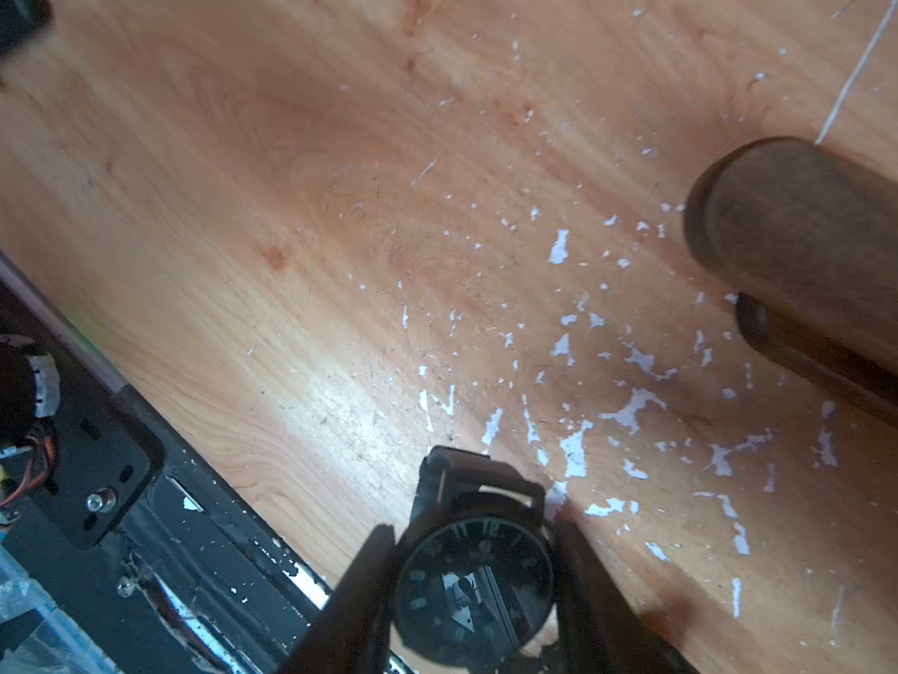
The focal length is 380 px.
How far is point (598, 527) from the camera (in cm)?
16.7
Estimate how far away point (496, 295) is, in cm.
16.2
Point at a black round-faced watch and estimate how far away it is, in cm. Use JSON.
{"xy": [475, 588], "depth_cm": 8.0}
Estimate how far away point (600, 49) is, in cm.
15.4
